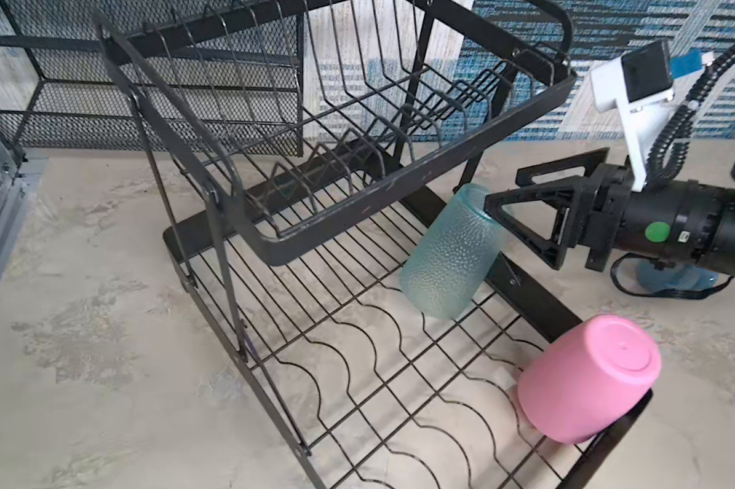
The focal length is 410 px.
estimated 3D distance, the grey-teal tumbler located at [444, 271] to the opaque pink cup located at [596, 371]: 15.9 centimetres
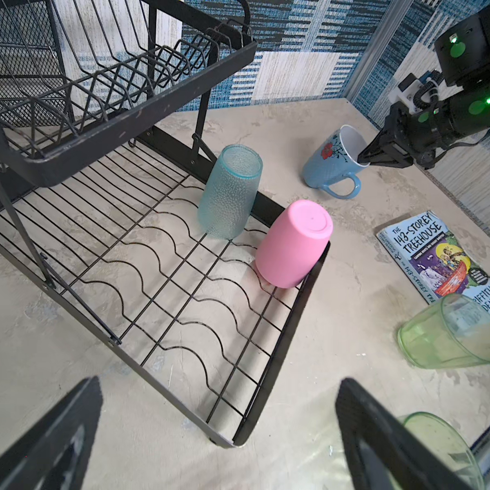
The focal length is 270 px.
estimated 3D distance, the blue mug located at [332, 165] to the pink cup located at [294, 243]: 24.0 centimetres
